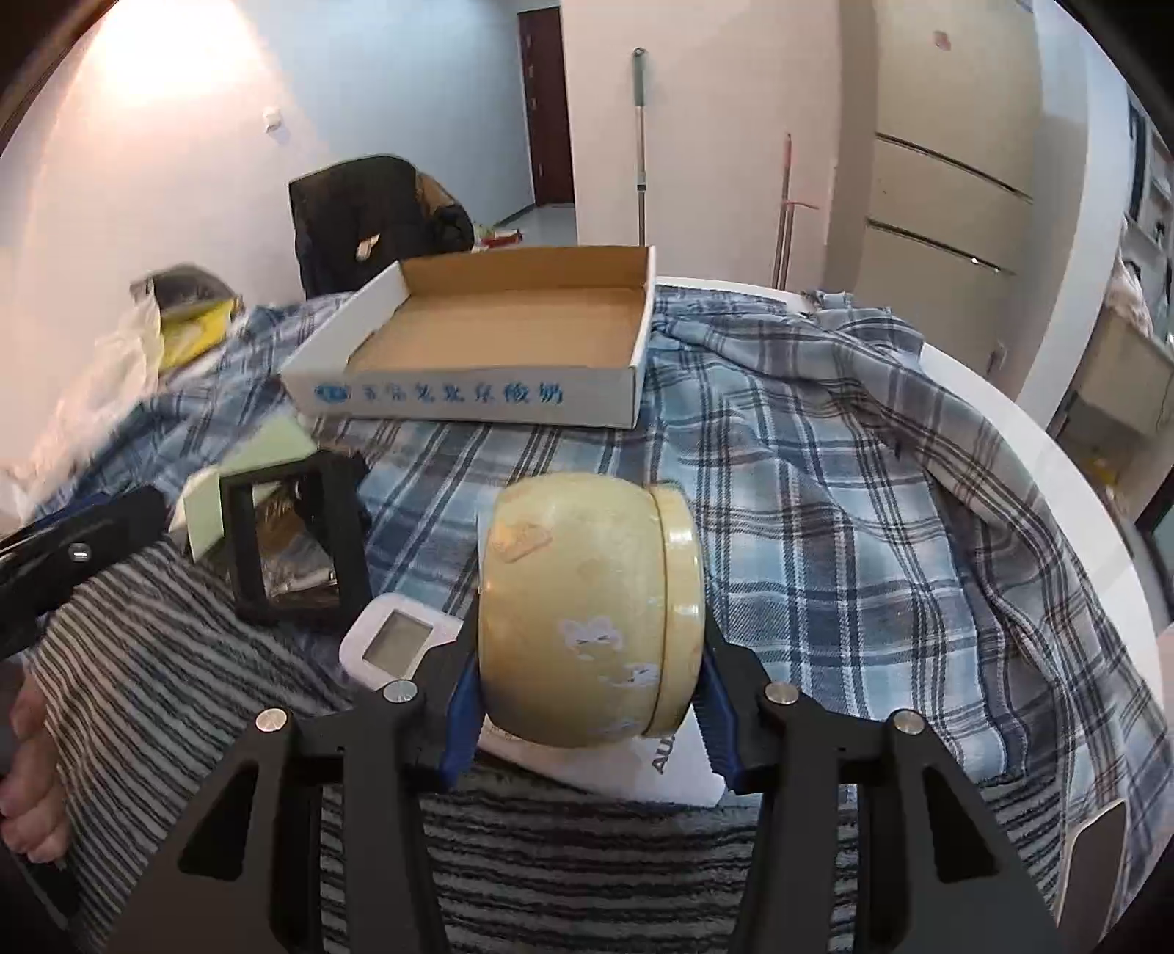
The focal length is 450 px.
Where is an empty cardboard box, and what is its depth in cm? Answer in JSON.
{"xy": [500, 353], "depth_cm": 30.1}
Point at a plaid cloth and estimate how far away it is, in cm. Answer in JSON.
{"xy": [844, 478], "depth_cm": 21.6}
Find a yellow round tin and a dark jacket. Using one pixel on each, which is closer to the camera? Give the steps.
Yellow round tin: pixel (588, 610), depth ≈ 8.1 cm
Dark jacket: pixel (367, 213), depth ≈ 115.1 cm
Depths: 8.1 < 115.1
Closer: yellow round tin
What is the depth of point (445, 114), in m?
2.162
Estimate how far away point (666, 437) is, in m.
0.228
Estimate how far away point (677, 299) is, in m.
0.360
